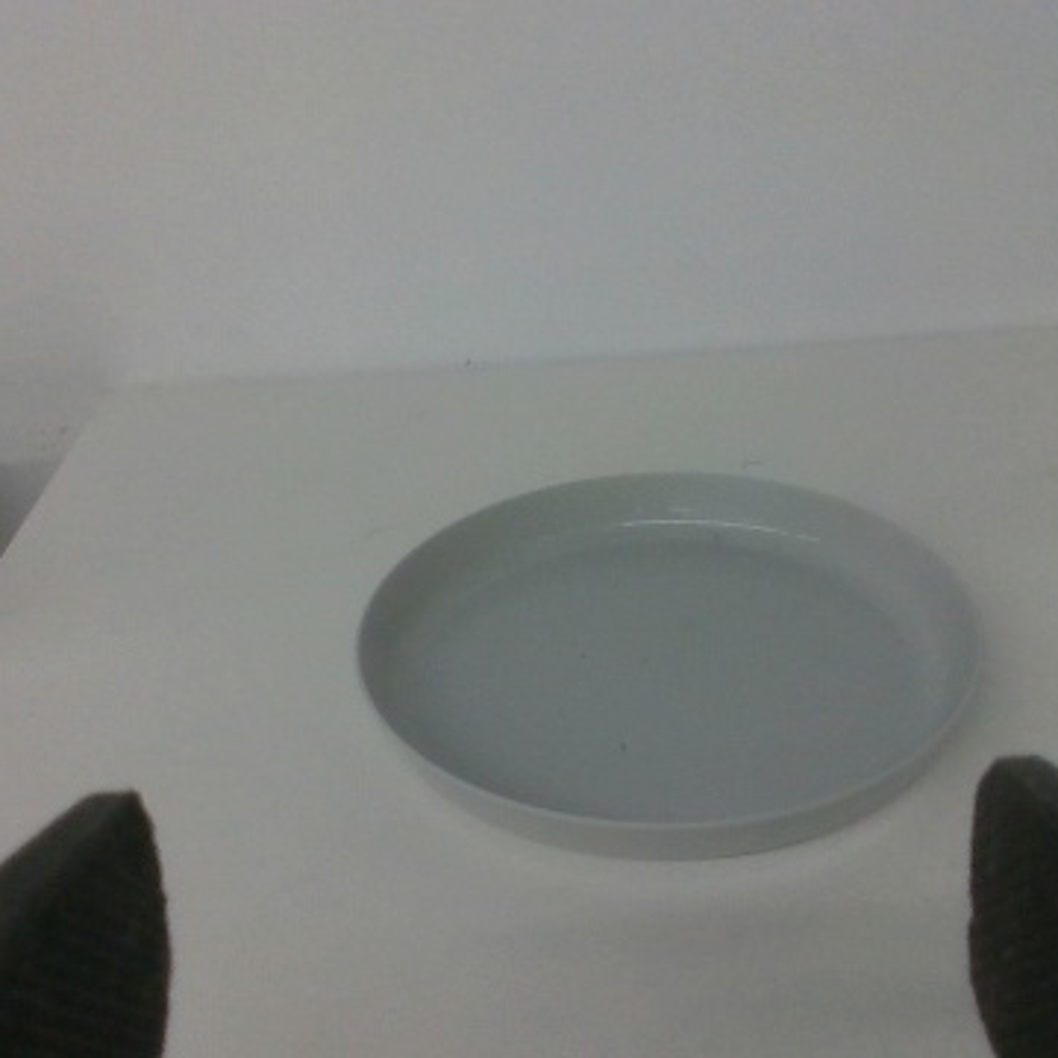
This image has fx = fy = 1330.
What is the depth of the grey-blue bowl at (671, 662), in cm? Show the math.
Physical size ≈ 17.9 cm
Opposite edges: (360, 665), (977, 665)
Size in pixels = 977 − 360 = 617 px
Depth = focal length × physical size / size in pixels = 1330 × 17.9 / 617 = 38.6 cm
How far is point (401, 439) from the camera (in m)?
0.569
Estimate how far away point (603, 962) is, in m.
0.308
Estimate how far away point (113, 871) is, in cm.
10.2
